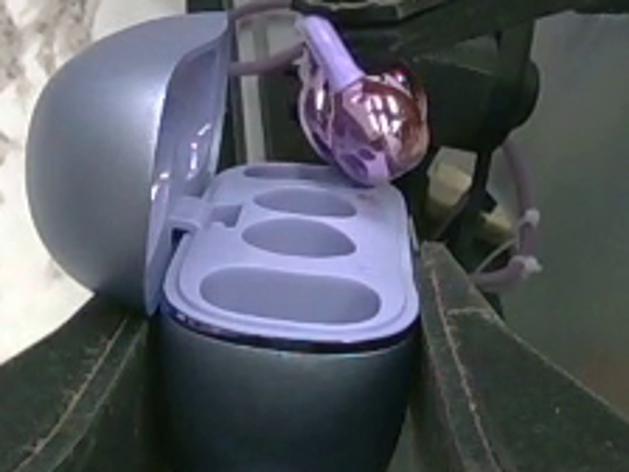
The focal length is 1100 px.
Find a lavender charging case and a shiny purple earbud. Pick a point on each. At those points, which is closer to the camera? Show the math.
Lavender charging case: pixel (268, 273), depth ≈ 11.4 cm
Shiny purple earbud: pixel (363, 119), depth ≈ 13.9 cm
Depths: 11.4 < 13.9
Closer: lavender charging case
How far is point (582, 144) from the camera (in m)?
0.68
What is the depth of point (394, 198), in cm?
14.9
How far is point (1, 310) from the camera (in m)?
0.45
